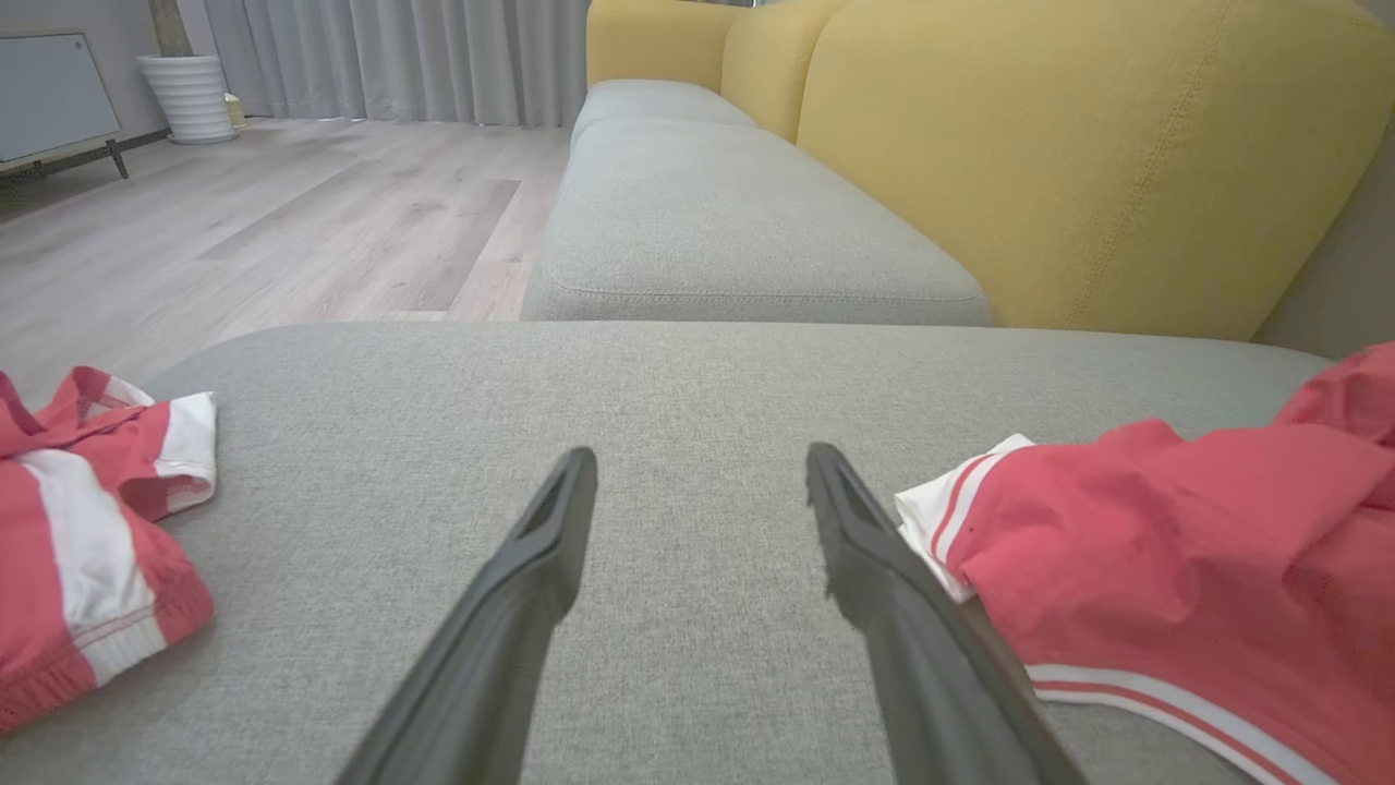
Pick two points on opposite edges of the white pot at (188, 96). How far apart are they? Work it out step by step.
Physical size ≈ 28.8 cm
Edges: (159, 103), (224, 89)
Size in pixels = √((224 - 159)² + (103 - 89)²) = 66 px
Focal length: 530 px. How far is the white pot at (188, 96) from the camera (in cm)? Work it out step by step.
Distance from the camera = focal length · physical size / size in pixels = 530 · 28.8 / 66 = 231.3 cm
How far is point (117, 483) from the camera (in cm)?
21.0
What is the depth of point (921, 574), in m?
0.072
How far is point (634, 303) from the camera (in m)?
0.561
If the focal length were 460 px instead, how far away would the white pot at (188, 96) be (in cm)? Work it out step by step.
Distance from the camera = focal length · physical size / size in pixels = 460 · 28.8 / 66 = 200.7 cm
